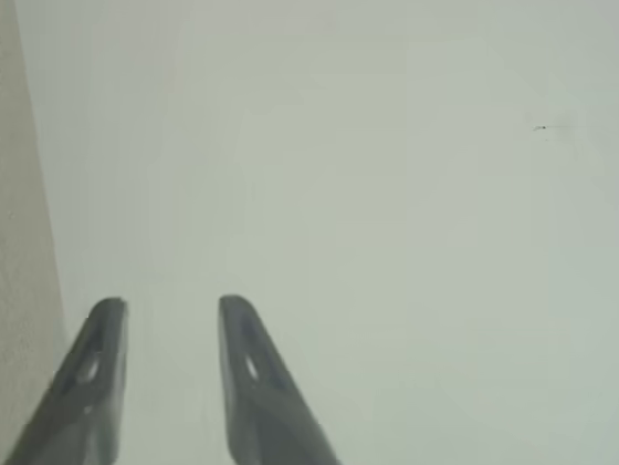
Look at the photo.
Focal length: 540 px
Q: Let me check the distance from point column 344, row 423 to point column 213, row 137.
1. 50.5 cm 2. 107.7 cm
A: 1. 50.5 cm
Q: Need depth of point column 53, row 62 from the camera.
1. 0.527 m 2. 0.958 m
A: 1. 0.527 m
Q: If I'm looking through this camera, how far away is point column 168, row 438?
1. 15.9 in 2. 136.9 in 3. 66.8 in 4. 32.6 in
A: 4. 32.6 in
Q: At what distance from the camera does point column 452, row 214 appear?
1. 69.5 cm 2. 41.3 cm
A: 1. 69.5 cm
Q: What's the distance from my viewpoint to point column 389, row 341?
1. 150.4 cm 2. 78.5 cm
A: 2. 78.5 cm
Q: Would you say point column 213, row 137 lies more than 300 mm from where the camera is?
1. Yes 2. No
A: 1. Yes
